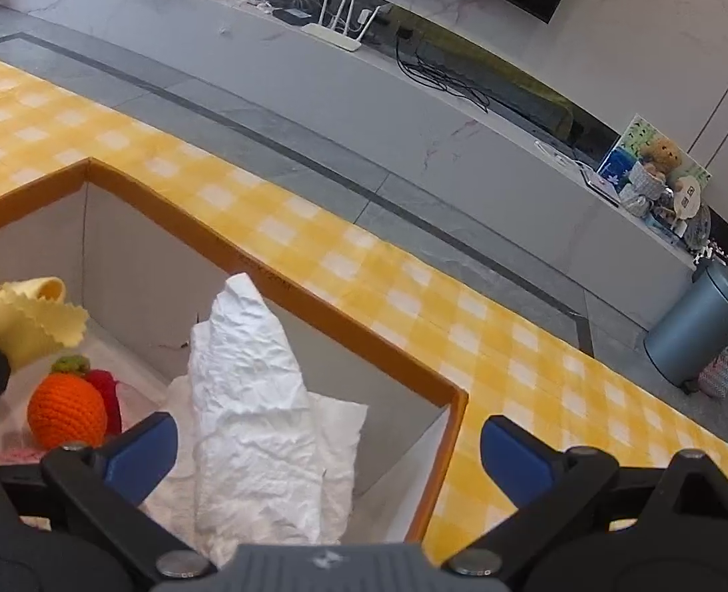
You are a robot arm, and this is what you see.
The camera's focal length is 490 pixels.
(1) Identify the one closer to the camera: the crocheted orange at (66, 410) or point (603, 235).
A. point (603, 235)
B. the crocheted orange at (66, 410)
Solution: B. the crocheted orange at (66, 410)
